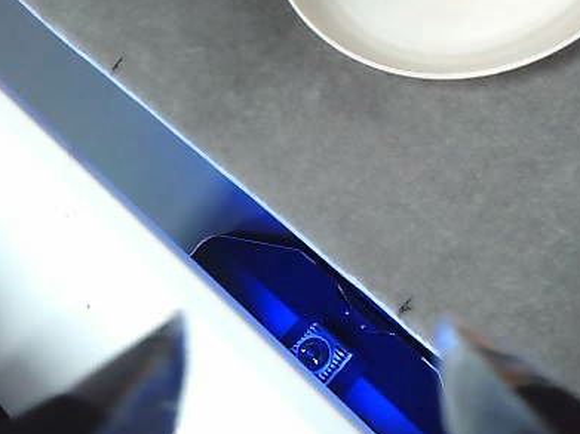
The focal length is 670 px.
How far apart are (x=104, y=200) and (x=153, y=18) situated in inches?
4.45

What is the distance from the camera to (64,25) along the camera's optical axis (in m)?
0.419

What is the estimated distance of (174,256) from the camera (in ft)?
1.263

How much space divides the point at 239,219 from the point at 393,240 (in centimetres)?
89.4

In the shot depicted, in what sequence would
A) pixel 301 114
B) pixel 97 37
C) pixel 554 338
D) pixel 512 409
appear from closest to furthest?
pixel 512 409, pixel 554 338, pixel 301 114, pixel 97 37

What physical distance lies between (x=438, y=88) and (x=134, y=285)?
20.3 cm

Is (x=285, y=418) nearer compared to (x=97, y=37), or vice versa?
(x=285, y=418)

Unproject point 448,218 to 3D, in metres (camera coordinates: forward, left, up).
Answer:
(0.332, -0.080, -0.001)

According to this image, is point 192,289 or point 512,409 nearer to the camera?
point 512,409

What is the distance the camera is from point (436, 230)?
33.3 centimetres

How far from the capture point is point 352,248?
0.344 metres

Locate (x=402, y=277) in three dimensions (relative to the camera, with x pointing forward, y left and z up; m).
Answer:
(0.334, -0.057, -0.031)

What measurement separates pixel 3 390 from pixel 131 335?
0.085m

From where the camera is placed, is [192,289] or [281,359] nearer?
[281,359]

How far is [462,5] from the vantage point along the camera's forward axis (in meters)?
0.344

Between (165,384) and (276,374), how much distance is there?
243mm

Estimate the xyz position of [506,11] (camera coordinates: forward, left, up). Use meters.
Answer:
(0.337, -0.111, 0.106)

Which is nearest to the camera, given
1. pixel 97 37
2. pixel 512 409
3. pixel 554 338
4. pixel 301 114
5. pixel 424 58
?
pixel 512 409

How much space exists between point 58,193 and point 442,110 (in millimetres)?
236

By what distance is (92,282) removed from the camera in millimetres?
399

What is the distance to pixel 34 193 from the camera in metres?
0.421

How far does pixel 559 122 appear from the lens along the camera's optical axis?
1.060ft

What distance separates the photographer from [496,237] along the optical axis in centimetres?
32.4
